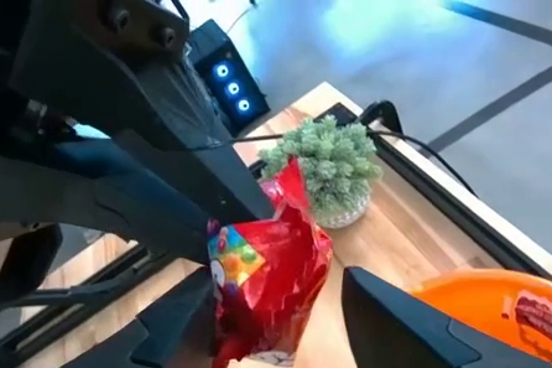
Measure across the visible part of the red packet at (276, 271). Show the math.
Real size ≈ 2.7 cm
Opposite edges: (213, 273), (327, 271)
Size in the image = √((327 − 213)² + (273 − 271)²) = 114 px
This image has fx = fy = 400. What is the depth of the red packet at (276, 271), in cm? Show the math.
Depth = focal length × real size / size in the image = 400 × 2.7 / 114 = 9.5 cm
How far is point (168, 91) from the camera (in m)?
0.108
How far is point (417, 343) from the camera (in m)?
0.067
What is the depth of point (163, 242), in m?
0.109
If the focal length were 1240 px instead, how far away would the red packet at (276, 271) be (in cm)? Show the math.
Depth = focal length × real size / size in the image = 1240 × 2.7 / 114 = 29.4 cm
